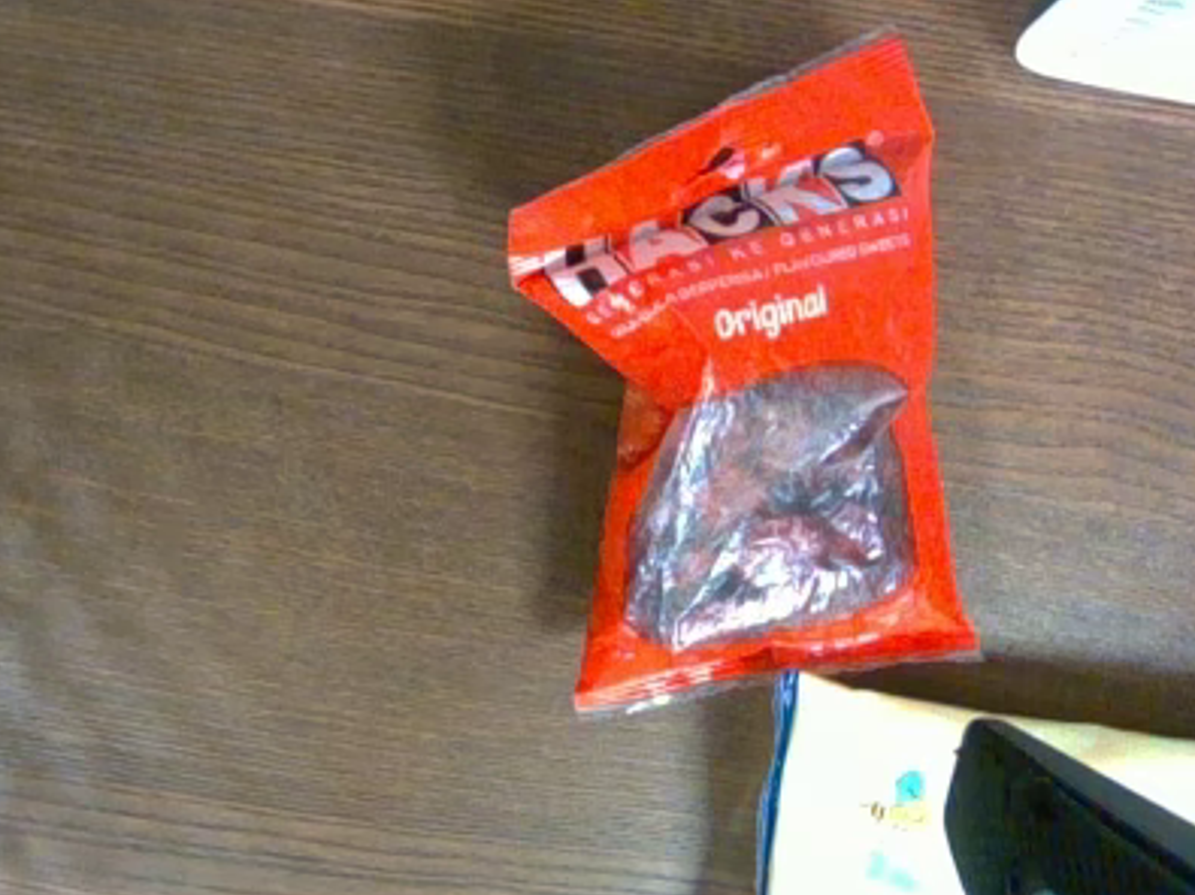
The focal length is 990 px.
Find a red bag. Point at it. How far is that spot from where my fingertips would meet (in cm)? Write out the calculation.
Where the fingertips would meet: pixel (464, 782), depth ≈ 9.5 cm
Red bag: pixel (724, 261), depth ≈ 22.5 cm
Ahead = object depth − fingertip depth = 22.5 − 9.5 = 13.0 cm
Right of the fingertips ≈ 5.8 cm
Down from the fingertips ≈ -7.3 cm
Straight-line distance = √(ahead² + right² + down²) = √(13.0² + 5.8² + (-7.3)²) = 16.0 cm
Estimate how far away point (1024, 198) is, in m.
0.268
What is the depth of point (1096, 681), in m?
0.282
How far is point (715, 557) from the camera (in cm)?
24.2
